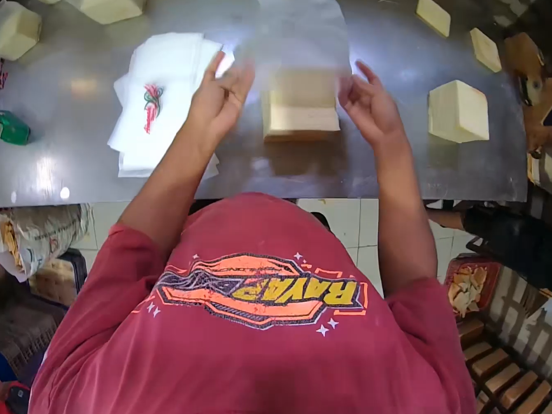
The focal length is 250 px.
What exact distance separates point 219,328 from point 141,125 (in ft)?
1.468

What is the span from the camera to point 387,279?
0.347 m

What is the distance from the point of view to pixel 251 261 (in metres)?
0.252

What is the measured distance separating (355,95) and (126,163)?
1.484 ft

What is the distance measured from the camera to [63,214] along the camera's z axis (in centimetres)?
93.9

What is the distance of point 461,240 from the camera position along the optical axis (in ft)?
4.599

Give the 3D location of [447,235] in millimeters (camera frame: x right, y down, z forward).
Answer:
(1183, 180, 1430)

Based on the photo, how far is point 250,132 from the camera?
0.472 metres

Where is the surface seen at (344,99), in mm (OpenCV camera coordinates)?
(115, -173, 374)

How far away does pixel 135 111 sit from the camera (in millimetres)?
442

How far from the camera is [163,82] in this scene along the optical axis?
17.43 inches

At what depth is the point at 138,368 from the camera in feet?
0.410

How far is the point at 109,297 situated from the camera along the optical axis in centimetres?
19.4

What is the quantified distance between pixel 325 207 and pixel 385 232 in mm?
979

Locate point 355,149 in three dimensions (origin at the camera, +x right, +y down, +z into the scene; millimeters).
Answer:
(174, -124, 520)
